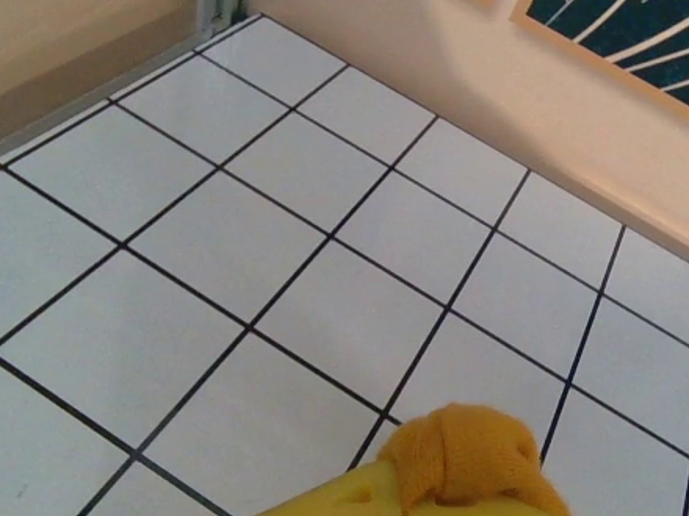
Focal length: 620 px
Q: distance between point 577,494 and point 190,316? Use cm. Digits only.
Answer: 26.3
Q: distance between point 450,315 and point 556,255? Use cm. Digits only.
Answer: 12.7
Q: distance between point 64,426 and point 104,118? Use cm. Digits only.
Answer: 24.3
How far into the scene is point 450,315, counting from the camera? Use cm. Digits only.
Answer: 43.5
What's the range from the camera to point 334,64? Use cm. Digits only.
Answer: 59.2
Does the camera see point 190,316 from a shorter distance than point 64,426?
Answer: no
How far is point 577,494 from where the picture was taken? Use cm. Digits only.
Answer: 36.8
